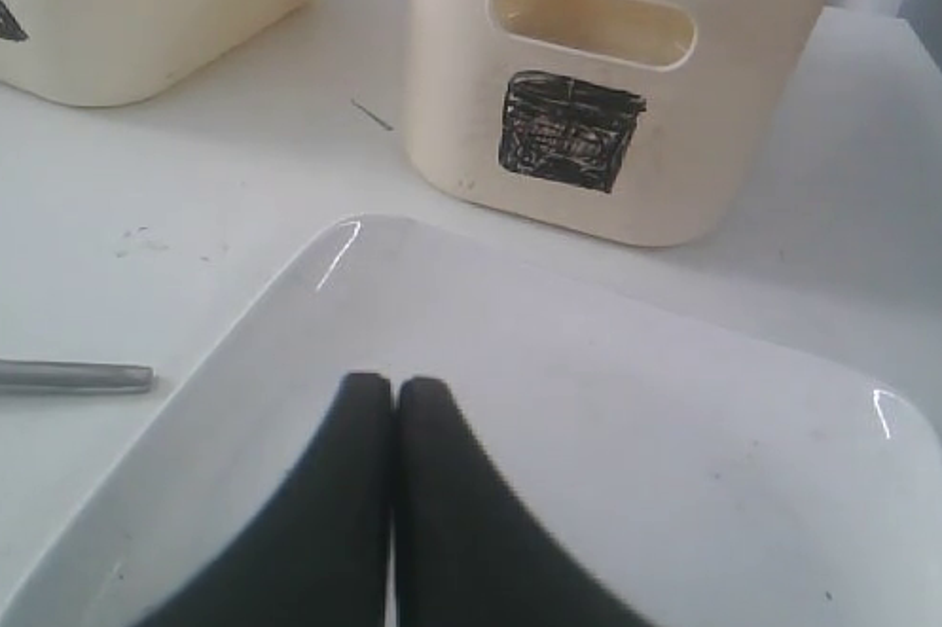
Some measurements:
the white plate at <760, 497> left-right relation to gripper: right
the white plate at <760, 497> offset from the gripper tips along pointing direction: 15.7 cm
